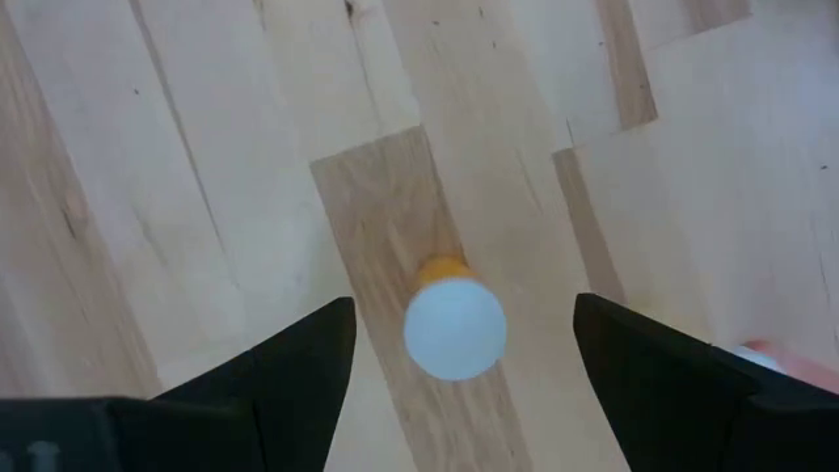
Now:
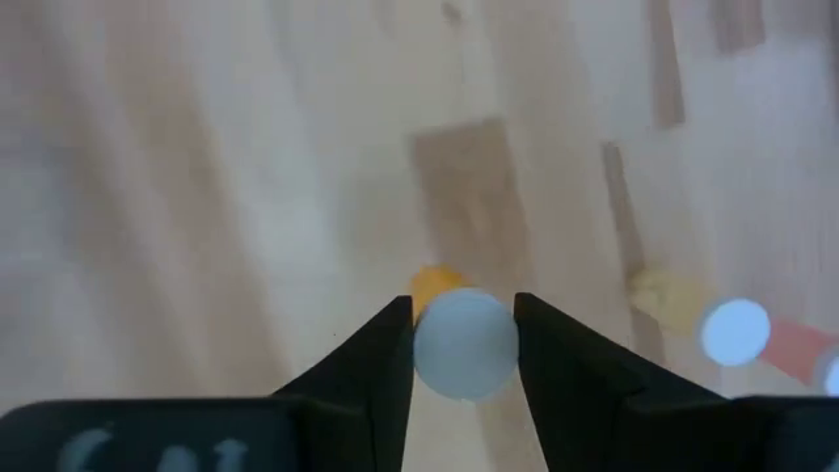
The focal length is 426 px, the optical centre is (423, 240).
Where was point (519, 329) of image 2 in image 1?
on the gripper
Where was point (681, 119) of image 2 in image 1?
[650, 118]
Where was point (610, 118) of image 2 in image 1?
[558, 120]
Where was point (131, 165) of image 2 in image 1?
out of view
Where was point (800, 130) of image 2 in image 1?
[806, 120]
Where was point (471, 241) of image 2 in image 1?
[396, 281]
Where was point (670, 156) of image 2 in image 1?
[640, 162]
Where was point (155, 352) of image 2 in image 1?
hidden
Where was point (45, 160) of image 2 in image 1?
out of view
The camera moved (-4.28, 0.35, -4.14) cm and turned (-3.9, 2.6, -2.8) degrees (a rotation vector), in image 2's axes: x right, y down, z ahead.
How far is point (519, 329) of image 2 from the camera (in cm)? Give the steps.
Match in image 1: it moves with the camera, so can't triangulate
Estimated depth ≈ 9.7 cm
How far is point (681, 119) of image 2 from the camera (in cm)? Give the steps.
Match in image 1: (650, 118)
Lens distortion: small
Without the rotation = (650, 118) rotated by (3.9, -2.6, 2.8) degrees = (637, 100)
Parallax in x = 637 - 681 = -44 px
Pixels from centre = 637 - 423 = 214 px
Depth = (focal length · move right - pixels from centre · move ahead) / parallax = (426 · (-4.28) - 214 · (-4.14)) / (-44) = (-1823.28 - (-885.96)) / (-44) = -937.32 / (-44) = 21.3 cm
